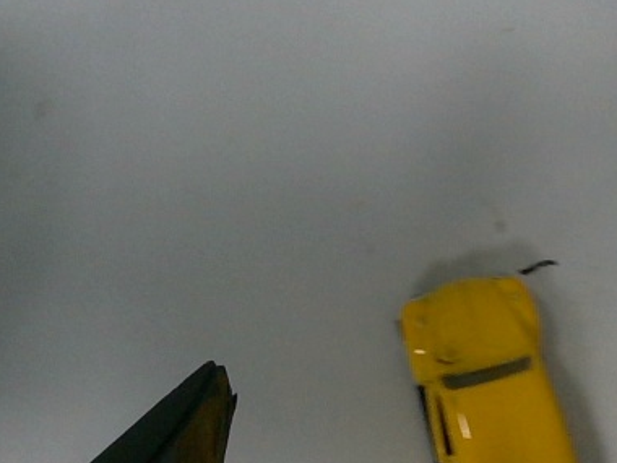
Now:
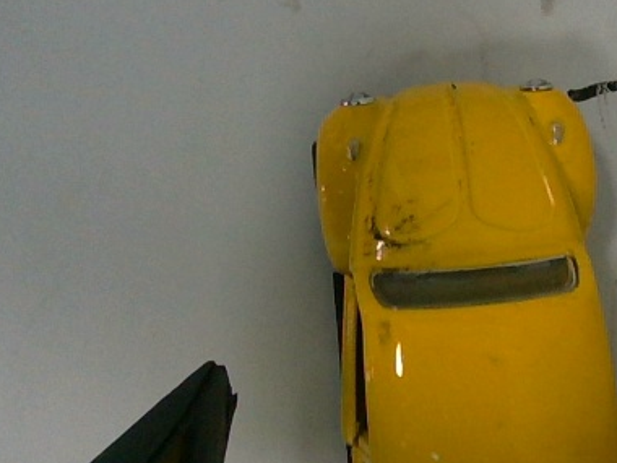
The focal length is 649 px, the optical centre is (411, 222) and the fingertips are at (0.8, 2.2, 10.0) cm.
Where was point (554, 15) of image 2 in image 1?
[506, 232]
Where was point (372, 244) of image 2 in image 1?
[437, 365]
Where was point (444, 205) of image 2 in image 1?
[467, 341]
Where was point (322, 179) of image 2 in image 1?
[406, 338]
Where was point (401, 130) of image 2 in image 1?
[442, 308]
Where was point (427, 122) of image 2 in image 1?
[453, 302]
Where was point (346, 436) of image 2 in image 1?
[439, 462]
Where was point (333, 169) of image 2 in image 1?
[412, 332]
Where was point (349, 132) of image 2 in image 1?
[416, 313]
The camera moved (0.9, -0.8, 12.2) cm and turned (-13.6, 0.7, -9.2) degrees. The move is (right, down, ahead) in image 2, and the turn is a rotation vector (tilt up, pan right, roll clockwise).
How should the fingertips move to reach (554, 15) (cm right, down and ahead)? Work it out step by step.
In image 1: (506, 232)
Lens distortion: small
With the camera's turn undone = (506, 232) rotated by (13.6, -0.7, 9.2) degrees = (510, 91)
Parallax in y = 91 - 15 = 76 px
Pixels from centre = 91 - 222 = -131 px
Depth = (focal length * move down - pixels from centre * move ahead) / parallax = (649 * (-0.8) - (-131) * 12.2) / 76 = (-519.2 - (-1598.2)) / 76 = 1079 / 76 = 14.2 cm
Right of the camera = (x - centre x) * depth / focal length = (554 - 411) * 14.2 / 649 = 3.1 cm
Down from the camera = (y - centre y) * depth / focal length = (15 - 222) * 14.2 / 649 = -4.5 cm
From the fingertips = (right, down, depth) - fingertips = (3.1, -4.5, 14.2) - (0.8, 2.2, 10.0) = (2.3, -6.7, 4.2) cm
If I closed now, would that point be between the fingertips? no
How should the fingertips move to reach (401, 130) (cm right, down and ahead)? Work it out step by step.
In image 1: (442, 308)
Lens distortion: small, but the shift is too small to rely on once the turn is undone
Estimated depth ≈ 10.3 cm
Right of the camera = (x - centre x) * depth / focal length = (401 - 411) * 10.3 / 649 = -0.2 cm
Down from the camera = (y - centre y) * depth / focal length = (130 - 222) * 10.3 / 649 = -1.5 cm
From the fingertips = (right, down, depth) - fingertips = (-0.2, -1.5, 10.3) - (0.8, 2.2, 10.0) = (-1.0, -3.7, 0.3) cm
If I closed now, would that point be between the fingertips? no
